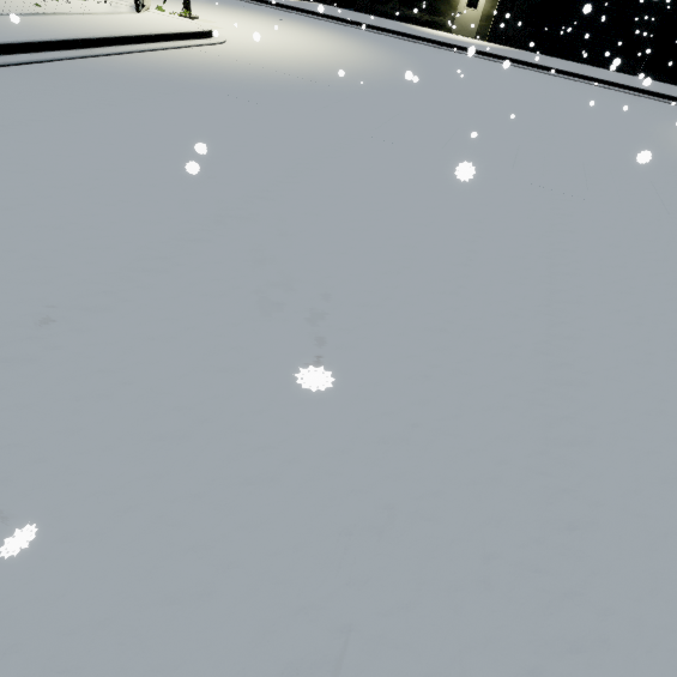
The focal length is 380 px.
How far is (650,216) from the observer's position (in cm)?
631

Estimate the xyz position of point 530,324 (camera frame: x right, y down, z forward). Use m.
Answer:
(1.91, -0.15, 3.73)

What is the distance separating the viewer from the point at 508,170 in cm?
701

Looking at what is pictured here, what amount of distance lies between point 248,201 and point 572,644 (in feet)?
16.1

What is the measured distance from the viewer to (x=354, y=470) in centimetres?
245

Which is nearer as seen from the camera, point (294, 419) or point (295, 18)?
point (294, 419)

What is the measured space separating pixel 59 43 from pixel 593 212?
11183 millimetres

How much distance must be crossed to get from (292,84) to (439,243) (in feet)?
24.1

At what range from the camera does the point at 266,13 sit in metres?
18.9

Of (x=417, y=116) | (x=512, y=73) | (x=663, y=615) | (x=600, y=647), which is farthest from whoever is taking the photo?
(x=512, y=73)

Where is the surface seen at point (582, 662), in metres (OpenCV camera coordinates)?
(1.21, 1.60, 1.88)

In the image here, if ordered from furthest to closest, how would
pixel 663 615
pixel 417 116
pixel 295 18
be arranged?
1. pixel 295 18
2. pixel 417 116
3. pixel 663 615

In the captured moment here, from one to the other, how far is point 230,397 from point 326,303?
1295mm

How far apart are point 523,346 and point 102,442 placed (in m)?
3.36

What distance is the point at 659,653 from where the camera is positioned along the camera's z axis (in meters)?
1.93

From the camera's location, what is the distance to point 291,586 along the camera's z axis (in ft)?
6.47

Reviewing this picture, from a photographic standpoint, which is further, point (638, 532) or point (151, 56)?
point (151, 56)

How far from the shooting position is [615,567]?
2.20 meters

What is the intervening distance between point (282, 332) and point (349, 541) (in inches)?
66.4

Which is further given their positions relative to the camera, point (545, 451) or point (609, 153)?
point (609, 153)

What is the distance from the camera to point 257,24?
622 inches

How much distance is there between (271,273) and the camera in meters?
3.81

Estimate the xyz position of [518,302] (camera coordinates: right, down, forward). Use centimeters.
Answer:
(191, -38, 399)
